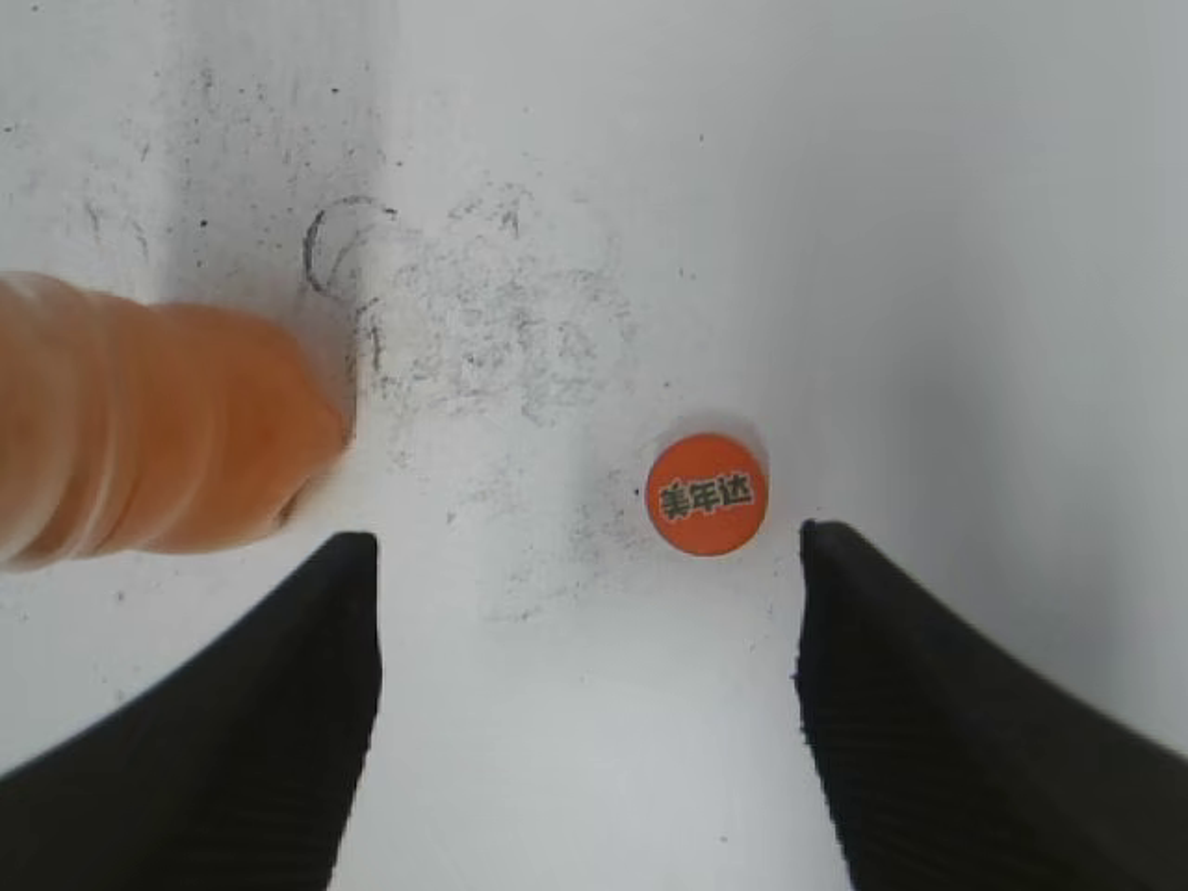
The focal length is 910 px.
Input: I need the width of the round orange plastic cap. Roughly is fine.
Output: Approx. 1 in
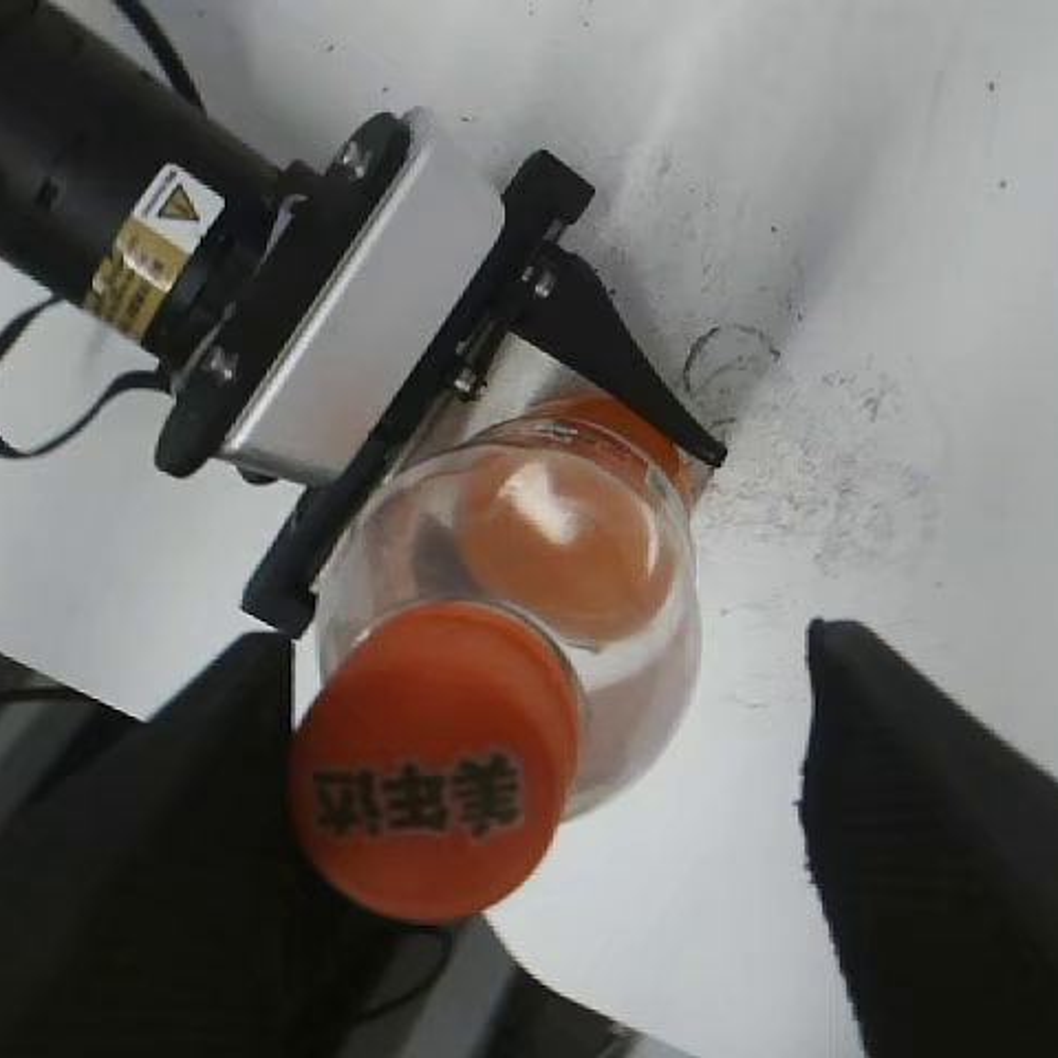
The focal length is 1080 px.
Input: I need the width of the cap at pixel (435,754). Roughly is fine.
Output: Approx. 1 in
